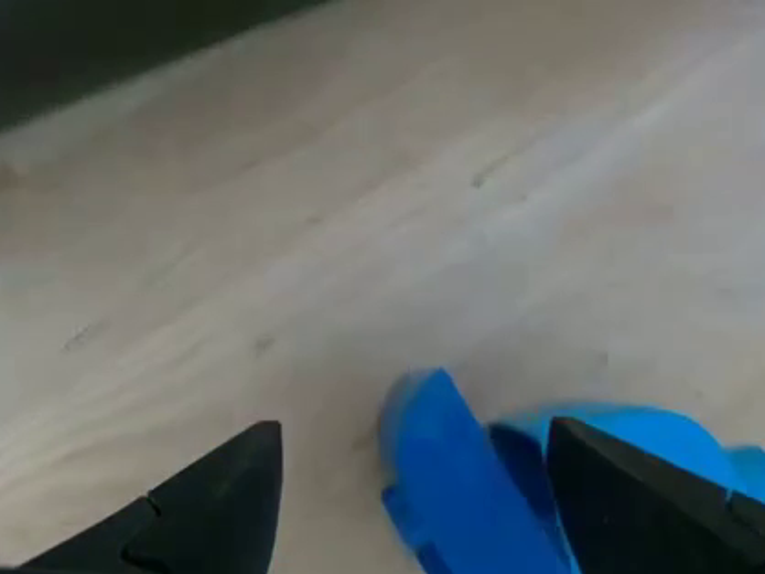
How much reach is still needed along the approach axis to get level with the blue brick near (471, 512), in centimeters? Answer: The blue brick near (471, 512) is 0.7 centimeters ahead.
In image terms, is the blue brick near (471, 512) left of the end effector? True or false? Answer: False.
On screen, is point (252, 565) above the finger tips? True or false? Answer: False.
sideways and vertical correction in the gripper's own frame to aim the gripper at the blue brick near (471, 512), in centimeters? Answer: It's 1.4 centimeters to the right and 2.2 centimeters down in the gripper's frame.
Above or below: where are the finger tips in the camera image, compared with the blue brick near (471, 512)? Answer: In the camera image, the finger tips are above the blue brick near (471, 512).
